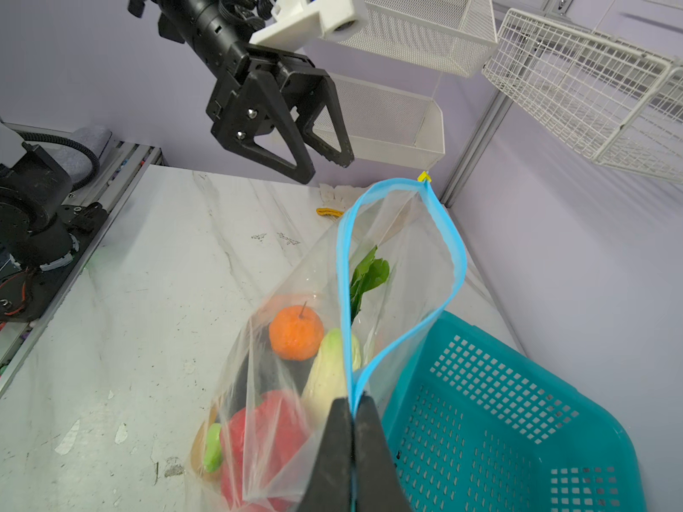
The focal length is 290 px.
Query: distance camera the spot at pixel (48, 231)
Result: 38.2 centimetres
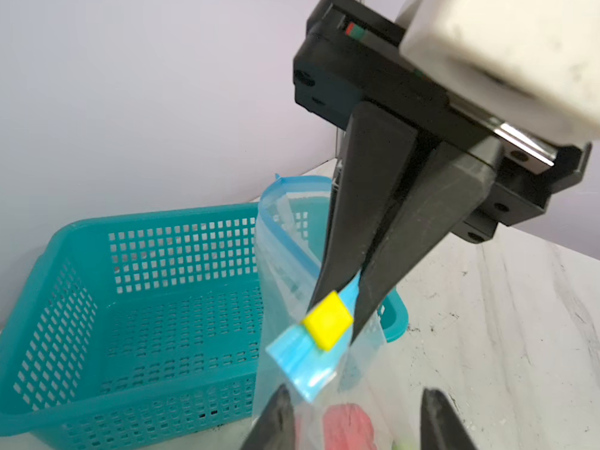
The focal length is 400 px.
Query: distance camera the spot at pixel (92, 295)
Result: 53.9 centimetres
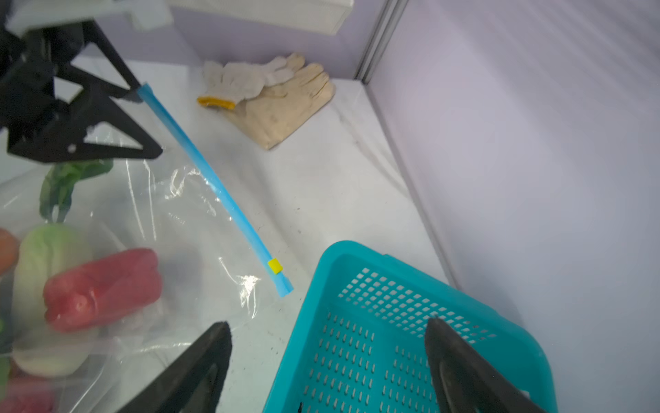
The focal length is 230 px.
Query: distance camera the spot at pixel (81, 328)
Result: 19.3 centimetres
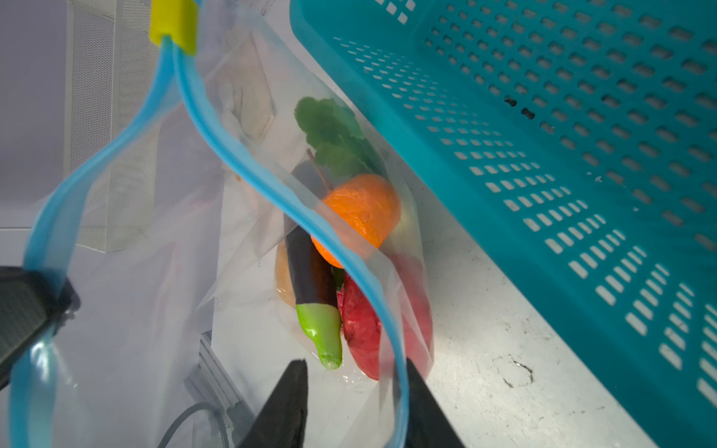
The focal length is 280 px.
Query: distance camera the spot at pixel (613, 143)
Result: 16.2 centimetres
